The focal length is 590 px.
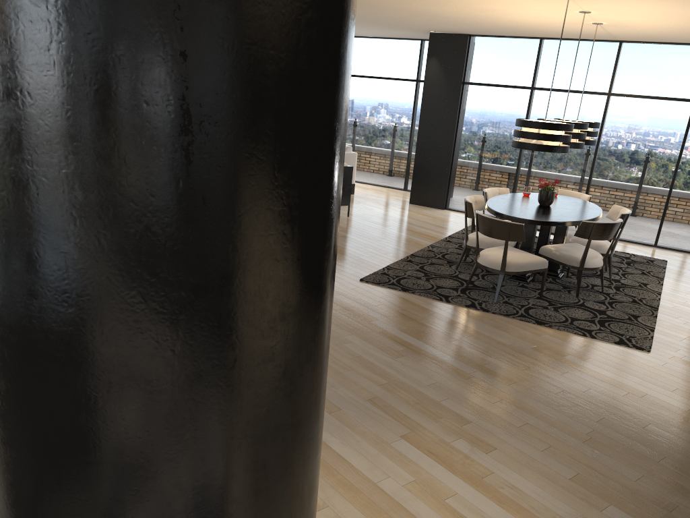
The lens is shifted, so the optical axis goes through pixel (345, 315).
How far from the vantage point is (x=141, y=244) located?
100cm

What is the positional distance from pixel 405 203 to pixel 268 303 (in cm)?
965

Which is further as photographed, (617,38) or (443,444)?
(617,38)

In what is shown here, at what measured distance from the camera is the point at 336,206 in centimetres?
118

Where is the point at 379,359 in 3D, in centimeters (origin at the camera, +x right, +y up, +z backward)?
(25, -32, -435)

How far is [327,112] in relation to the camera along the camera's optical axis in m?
1.06

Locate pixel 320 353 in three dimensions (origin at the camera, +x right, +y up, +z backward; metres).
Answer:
(-0.05, -0.08, -1.27)

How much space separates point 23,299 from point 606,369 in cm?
433

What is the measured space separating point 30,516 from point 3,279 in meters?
0.52

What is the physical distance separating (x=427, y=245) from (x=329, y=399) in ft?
14.3

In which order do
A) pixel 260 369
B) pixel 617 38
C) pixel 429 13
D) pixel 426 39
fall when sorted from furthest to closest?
1. pixel 426 39
2. pixel 617 38
3. pixel 429 13
4. pixel 260 369

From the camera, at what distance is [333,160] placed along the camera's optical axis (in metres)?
1.12

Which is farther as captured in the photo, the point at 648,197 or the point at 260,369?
the point at 648,197

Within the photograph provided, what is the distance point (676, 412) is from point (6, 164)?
13.7ft

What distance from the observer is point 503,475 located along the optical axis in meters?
3.13

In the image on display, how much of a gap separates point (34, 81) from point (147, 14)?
0.21 meters

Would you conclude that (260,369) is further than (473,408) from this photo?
No

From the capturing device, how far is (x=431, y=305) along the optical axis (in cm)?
554

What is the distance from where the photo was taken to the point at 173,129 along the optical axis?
0.94m

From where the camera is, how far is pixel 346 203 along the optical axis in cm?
887

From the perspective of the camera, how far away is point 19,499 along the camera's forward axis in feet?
4.02

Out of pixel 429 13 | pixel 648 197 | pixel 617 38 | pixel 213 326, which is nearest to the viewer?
pixel 213 326

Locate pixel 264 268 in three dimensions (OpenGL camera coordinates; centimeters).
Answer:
(-15, 9, -108)
